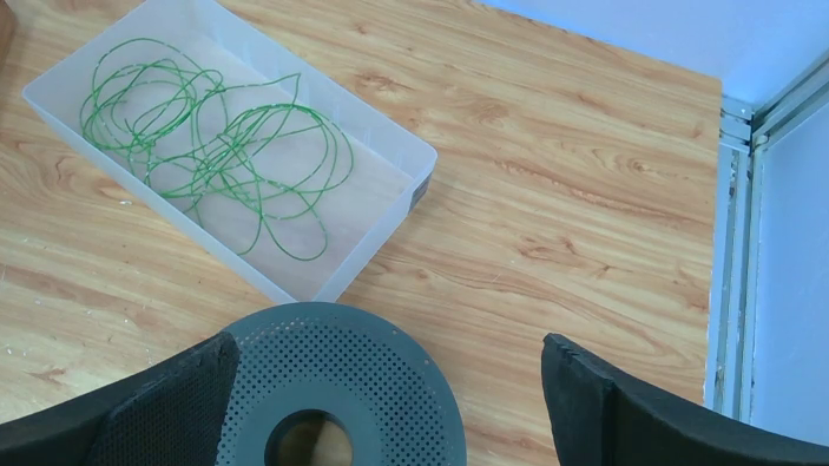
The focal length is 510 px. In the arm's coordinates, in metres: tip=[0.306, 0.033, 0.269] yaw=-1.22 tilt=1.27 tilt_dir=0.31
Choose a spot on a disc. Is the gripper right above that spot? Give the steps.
Disc: pixel (386, 391)
Going straight down, the gripper lands at: (361, 425)
Offset right in the image: about 0.016 m
Offset up in the image: about 0.023 m
Image right, in the arm's axes = (cos(yaw), sin(yaw)) = (cos(-1.22), sin(-1.22)) = (0.344, -0.939)
Image up, in the arm's axes = (-sin(yaw), cos(yaw)) = (0.939, 0.344)
Move = offset right * image right + offset up * image up = 0.016 * (0.344, -0.939) + 0.023 * (0.939, 0.344) = (0.027, -0.007) m
New position = tip + move = (0.306, 0.033) + (0.027, -0.007) = (0.333, 0.026) m
Distance to move = sqrt(0.027^2 + (-0.007)^2) = 0.028 m
Lined up (within 0.02 m)? 0.028 >= 0.02, so no
